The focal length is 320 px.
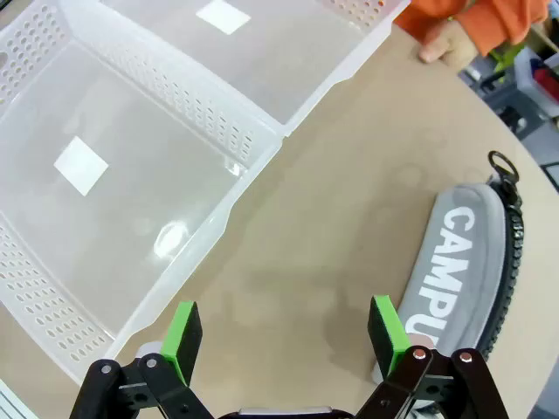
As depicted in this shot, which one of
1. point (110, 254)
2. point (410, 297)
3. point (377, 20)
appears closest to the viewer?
point (110, 254)

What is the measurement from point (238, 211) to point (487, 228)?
0.205m

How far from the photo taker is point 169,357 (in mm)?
93

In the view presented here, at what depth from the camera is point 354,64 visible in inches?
8.75

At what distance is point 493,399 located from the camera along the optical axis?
0.064 meters

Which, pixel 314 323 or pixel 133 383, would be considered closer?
pixel 133 383

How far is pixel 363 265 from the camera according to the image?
0.889ft

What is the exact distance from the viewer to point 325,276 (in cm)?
26.4

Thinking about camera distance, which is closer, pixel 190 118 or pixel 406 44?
pixel 190 118

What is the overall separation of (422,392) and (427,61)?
0.358 m

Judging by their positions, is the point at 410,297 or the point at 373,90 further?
the point at 373,90

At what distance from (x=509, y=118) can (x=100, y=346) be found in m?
1.698

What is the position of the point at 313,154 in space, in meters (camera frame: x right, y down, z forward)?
(0.027, -0.055, 0.279)

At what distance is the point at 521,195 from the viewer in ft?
1.043

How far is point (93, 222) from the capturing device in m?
0.237

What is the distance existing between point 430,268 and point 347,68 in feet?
0.600

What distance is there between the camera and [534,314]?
0.298 metres

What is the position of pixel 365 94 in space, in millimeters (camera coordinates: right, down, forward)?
(84, -122, 298)

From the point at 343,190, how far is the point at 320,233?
44mm

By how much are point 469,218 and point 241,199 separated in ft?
0.654

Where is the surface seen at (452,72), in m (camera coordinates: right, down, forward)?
(0.212, -0.178, 0.328)

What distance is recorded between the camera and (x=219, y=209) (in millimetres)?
193

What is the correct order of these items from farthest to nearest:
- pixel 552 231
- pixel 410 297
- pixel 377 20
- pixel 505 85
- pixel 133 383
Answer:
pixel 505 85 > pixel 552 231 > pixel 377 20 > pixel 410 297 > pixel 133 383
